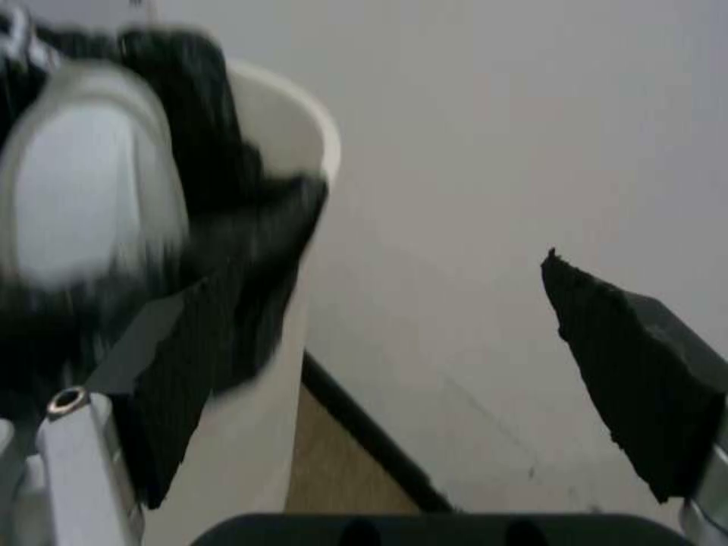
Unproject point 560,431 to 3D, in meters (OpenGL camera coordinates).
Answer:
(0.251, -0.150, -0.467)

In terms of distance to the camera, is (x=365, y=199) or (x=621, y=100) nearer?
(x=621, y=100)

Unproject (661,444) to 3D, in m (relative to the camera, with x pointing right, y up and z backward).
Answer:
(0.066, -0.028, -0.081)

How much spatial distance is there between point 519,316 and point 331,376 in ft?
1.22

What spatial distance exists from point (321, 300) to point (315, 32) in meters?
0.33

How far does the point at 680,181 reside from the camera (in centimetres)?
34.1

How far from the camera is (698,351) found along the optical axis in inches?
3.12

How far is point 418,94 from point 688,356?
428mm

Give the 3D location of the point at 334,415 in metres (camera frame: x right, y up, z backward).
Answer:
(-0.054, -0.196, -0.688)

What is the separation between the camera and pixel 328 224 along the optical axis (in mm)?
605

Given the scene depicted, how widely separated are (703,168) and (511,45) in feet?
0.64

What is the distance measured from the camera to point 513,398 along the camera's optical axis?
1.622ft

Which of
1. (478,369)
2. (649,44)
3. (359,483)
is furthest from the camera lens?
(359,483)

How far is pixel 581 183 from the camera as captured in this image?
1.271 feet

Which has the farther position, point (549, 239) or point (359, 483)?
point (359, 483)

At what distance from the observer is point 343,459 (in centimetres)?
63.5

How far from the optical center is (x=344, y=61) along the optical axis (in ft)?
1.68

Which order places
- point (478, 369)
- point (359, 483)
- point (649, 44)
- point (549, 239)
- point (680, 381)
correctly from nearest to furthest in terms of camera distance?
1. point (680, 381)
2. point (649, 44)
3. point (549, 239)
4. point (478, 369)
5. point (359, 483)

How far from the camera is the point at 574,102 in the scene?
373 mm

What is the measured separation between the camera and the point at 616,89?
0.35 m

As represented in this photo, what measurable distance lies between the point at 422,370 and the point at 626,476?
0.27 meters

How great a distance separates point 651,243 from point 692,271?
3.9 centimetres
